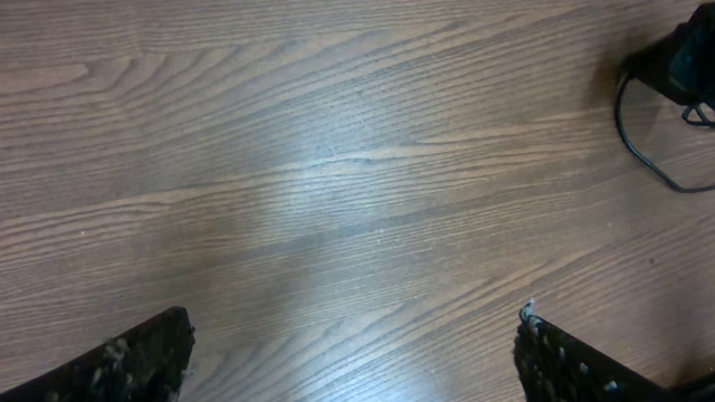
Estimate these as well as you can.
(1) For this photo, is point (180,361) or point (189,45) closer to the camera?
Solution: Point (180,361)
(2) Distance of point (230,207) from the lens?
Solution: About 0.344 meters
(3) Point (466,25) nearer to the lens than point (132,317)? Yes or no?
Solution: No
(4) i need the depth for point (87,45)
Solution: About 0.317 meters
